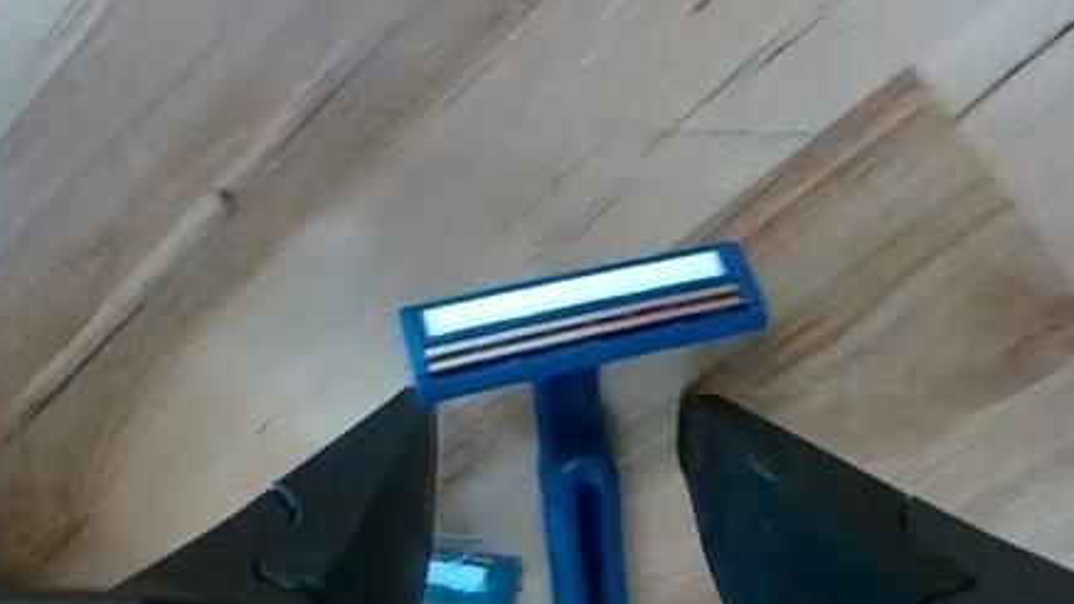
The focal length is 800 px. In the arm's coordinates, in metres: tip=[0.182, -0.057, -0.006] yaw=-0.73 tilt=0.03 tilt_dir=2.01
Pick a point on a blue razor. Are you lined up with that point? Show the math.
Blue razor: at (535, 334)
Going straight down, the gripper lands at: (560, 424)
Gap right in the picture ≈ -0.004 m
Gap up in the picture ≈ 0.018 m
Picture right, in the arm's axes = (cos(yaw), sin(yaw)) = (cos(-0.73), sin(-0.73)) = (0.745, -0.667)
Picture up, in the arm's axes = (-sin(yaw), cos(yaw)) = (0.667, 0.745)
Move = gap right * picture right + gap up * picture up = -0.004 * (0.745, -0.667) + 0.018 * (0.667, 0.745) = (0.009, 0.016) m
New position = tip + move = (0.182, -0.057) + (0.009, 0.016) = (0.191, -0.041) m
Length of the move = sqrt(0.009^2 + 0.016^2) = 0.018 m
Lined up (within 0.02 m)? 0.018 < 0.02, so yes
